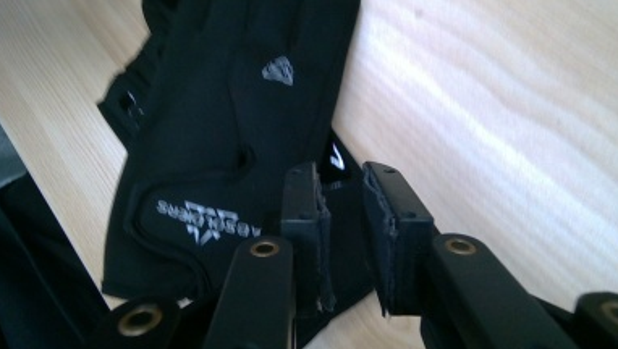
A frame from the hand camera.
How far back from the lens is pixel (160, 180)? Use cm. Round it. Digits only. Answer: 16
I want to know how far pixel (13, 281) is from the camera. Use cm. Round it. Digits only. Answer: 24
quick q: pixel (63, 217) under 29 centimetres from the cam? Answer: Yes
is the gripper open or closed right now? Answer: open
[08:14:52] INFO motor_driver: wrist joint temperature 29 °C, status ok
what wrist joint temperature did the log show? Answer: the log showed a wrist joint temperature of 29 °c.
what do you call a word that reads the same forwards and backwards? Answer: a word that reads the same both ways is called a palindrome.
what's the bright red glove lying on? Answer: the glove is black, not red; it's on a light wood surface
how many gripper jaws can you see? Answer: two
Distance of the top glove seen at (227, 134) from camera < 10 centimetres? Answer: No
